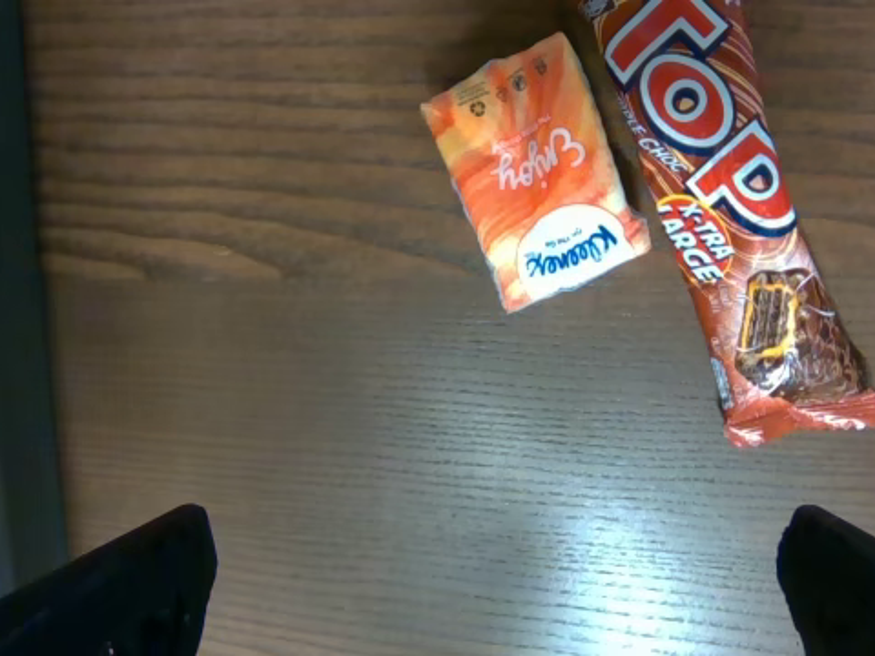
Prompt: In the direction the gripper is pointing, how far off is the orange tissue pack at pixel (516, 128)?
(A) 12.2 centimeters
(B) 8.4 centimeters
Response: A

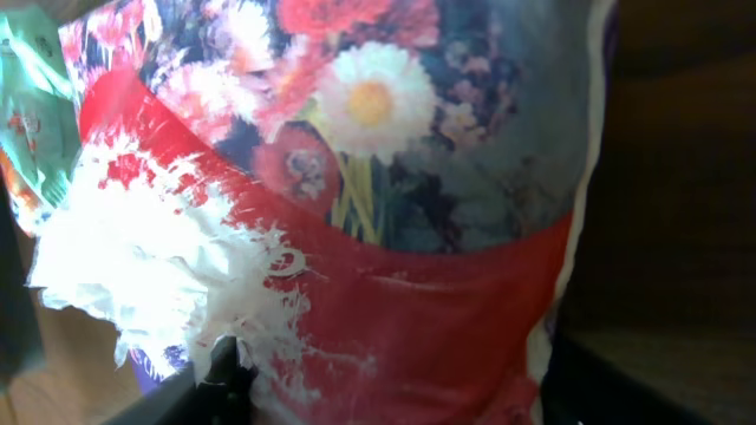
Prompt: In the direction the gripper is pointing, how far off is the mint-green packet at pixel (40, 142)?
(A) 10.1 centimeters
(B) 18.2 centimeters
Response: A

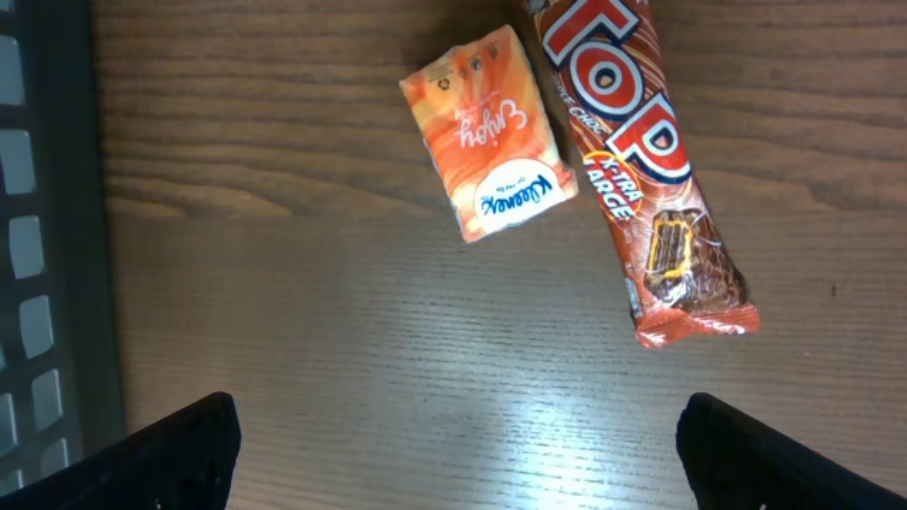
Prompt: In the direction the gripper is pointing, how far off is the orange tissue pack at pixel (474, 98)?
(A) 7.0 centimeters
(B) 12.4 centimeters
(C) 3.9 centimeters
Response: B

